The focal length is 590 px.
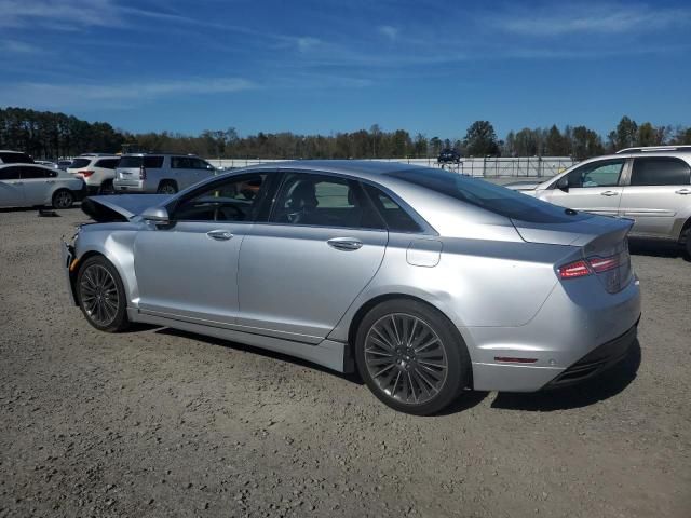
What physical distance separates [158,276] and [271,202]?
1232 mm

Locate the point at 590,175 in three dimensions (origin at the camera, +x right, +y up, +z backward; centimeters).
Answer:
(426, 146, -1034)

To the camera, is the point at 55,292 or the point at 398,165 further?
the point at 55,292

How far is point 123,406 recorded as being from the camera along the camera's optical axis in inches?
155

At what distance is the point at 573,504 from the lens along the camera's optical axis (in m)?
2.81

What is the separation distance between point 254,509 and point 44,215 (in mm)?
16513

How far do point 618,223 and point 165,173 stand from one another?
71.7ft

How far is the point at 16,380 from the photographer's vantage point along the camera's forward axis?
14.4ft

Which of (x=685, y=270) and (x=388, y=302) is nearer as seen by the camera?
(x=388, y=302)

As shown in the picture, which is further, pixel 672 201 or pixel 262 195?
pixel 672 201

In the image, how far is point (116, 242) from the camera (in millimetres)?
5227

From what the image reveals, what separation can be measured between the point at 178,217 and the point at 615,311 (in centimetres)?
341

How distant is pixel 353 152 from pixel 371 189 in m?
73.2

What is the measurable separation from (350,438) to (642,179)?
8.21m

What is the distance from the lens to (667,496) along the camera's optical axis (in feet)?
9.39

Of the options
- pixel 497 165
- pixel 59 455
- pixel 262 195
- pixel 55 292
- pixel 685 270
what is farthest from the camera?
pixel 497 165

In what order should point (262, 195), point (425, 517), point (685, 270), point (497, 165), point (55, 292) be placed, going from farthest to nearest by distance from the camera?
1. point (497, 165)
2. point (685, 270)
3. point (55, 292)
4. point (262, 195)
5. point (425, 517)

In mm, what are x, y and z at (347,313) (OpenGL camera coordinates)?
(11, -357, -3895)

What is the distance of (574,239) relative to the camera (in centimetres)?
344

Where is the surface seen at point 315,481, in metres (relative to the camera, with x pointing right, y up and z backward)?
(-0.15, -1.14, -3.04)

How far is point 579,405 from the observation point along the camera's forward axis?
12.7 ft

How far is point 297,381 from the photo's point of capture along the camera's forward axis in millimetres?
4355

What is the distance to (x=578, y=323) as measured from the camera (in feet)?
10.8
